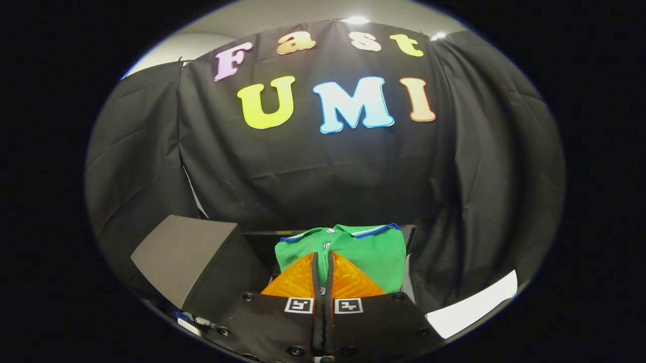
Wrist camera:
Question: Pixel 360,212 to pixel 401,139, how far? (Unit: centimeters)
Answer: 50.0 cm

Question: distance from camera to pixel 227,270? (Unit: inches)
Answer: 10.5 in

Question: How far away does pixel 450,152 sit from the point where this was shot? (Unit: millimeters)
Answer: 689 mm

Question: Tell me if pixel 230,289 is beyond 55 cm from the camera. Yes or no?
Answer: No

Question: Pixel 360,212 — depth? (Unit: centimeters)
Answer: 89.9 cm

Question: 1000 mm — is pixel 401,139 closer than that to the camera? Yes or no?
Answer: Yes

